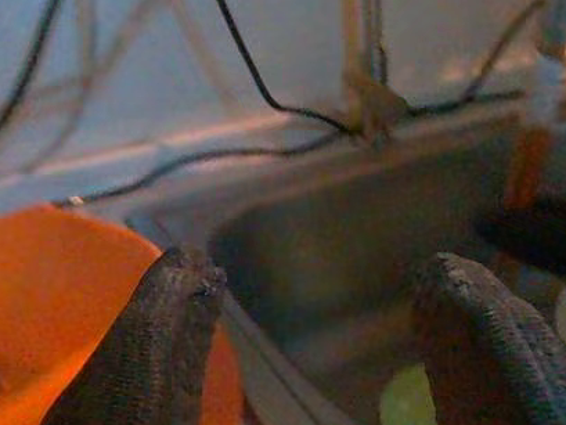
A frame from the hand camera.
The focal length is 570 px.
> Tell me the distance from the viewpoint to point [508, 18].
I'd say 635 mm.
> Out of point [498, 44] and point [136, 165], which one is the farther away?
Point [498, 44] is farther.
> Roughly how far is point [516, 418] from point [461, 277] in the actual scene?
Straight line: 26 mm.
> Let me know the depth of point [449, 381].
The depth is 85 mm.
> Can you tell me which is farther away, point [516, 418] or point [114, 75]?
Looks like point [114, 75].
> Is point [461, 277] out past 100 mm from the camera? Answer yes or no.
No.
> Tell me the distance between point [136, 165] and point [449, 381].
Roughly 447 mm.
